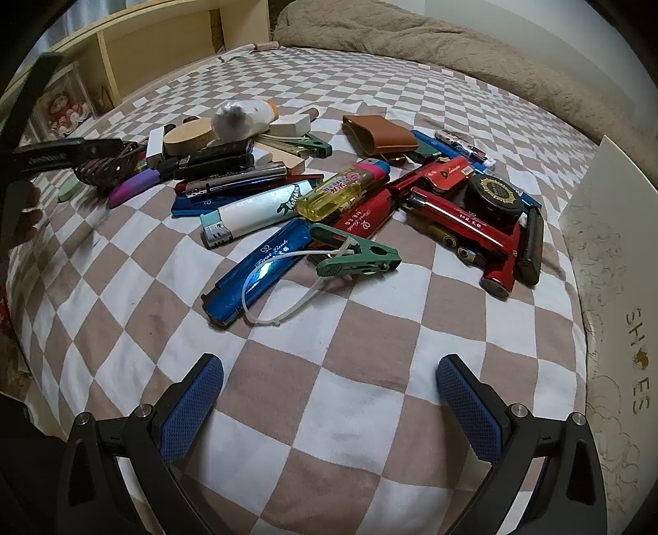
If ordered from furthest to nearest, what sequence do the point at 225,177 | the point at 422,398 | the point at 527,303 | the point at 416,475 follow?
the point at 225,177 → the point at 527,303 → the point at 422,398 → the point at 416,475

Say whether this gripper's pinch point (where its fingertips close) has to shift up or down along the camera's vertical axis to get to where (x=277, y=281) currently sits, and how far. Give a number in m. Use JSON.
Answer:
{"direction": "up", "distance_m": 0.038}

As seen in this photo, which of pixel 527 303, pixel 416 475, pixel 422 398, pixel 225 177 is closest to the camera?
pixel 416 475

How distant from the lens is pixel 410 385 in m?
0.105

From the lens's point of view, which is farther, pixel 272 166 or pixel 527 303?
pixel 272 166

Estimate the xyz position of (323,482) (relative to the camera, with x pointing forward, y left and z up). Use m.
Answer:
(0.081, 0.003, -0.081)

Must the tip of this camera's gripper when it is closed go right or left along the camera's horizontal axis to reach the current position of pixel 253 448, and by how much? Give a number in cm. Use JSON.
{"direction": "left", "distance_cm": 3.4}

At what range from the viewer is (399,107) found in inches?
11.98

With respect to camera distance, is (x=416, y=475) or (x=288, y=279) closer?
(x=416, y=475)

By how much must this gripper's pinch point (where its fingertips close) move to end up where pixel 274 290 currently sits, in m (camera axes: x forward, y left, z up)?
(0.004, 0.031, 0.033)

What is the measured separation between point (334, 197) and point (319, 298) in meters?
0.067

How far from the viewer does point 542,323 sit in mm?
120

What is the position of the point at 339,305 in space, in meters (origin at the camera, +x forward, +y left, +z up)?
(0.129, -0.004, -0.011)

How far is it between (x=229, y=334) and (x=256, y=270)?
0.037 meters

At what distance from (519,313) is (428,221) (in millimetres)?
90

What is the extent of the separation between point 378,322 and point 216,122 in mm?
217

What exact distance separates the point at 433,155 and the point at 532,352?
19.3cm

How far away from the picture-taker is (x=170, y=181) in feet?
0.635

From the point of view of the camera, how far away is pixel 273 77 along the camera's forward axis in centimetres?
40.2

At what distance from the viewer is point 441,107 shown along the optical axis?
1.046ft

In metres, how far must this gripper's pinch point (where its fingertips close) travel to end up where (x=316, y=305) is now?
0.027

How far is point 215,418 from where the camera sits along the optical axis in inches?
3.67

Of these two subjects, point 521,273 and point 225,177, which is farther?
point 225,177

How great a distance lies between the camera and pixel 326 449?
3.50 inches

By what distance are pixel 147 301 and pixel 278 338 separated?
87mm

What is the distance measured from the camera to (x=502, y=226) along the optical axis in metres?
0.151

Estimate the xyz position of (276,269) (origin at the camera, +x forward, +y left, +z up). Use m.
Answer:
(0.135, 0.030, 0.008)
